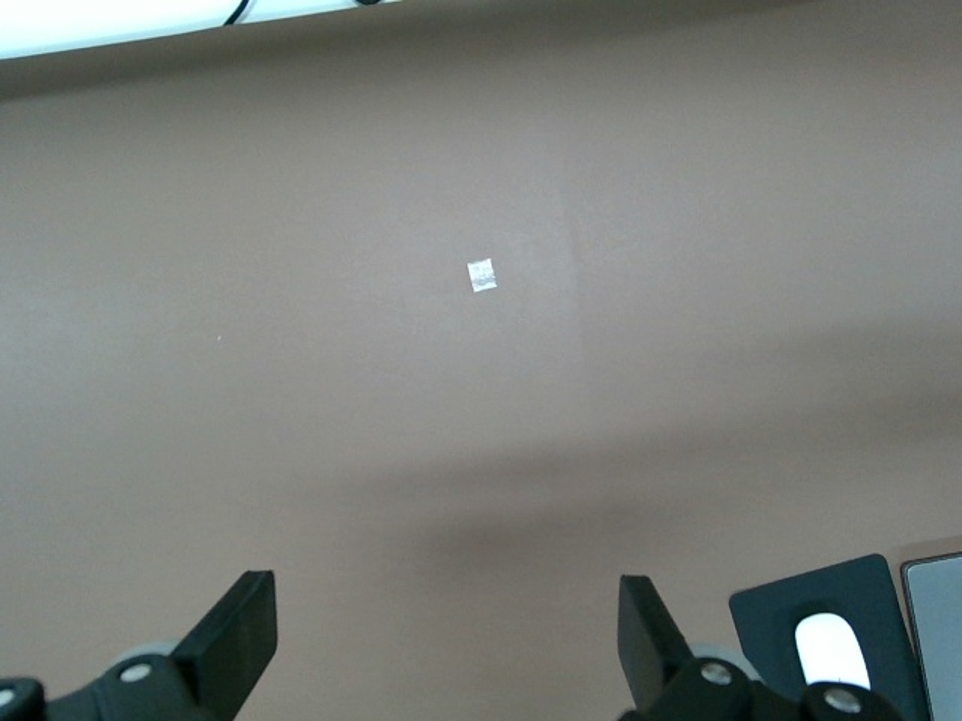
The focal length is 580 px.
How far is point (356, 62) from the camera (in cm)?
58.0
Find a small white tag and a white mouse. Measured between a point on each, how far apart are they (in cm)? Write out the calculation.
Small white tag: pixel (483, 271), depth ≈ 58.6 cm
White mouse: pixel (830, 652), depth ≈ 57.3 cm
Gap in the image plane ≈ 51.3 cm
Depth gap = 58.6 - 57.3 = 1.3 cm
Straight-line distance = √(gap in the image plane² + depth gap²) = √(51.3² + 1.3²) = 51.3 cm
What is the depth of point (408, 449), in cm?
59.7
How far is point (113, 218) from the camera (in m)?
0.599
